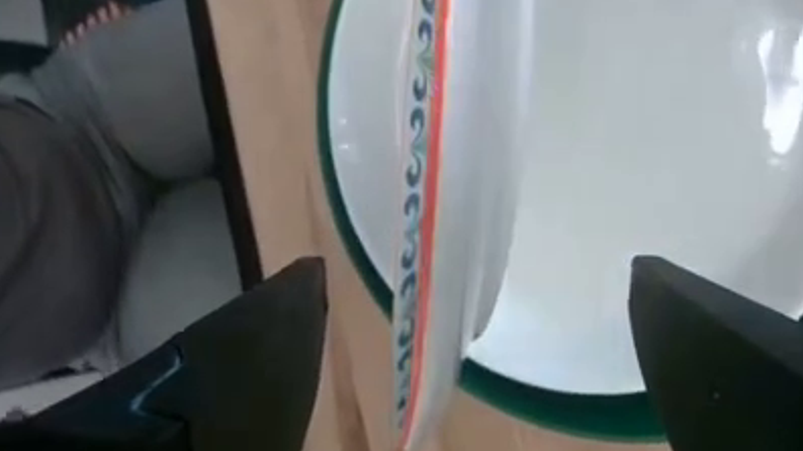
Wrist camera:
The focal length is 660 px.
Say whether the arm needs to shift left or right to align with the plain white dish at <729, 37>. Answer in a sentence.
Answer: With the gripper as reference, the plain white dish at <729, 37> sits to the right.
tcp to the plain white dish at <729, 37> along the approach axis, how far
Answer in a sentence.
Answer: The along-axis distance from the fingertips to the plain white dish at <729, 37> works out to 13.3 cm.
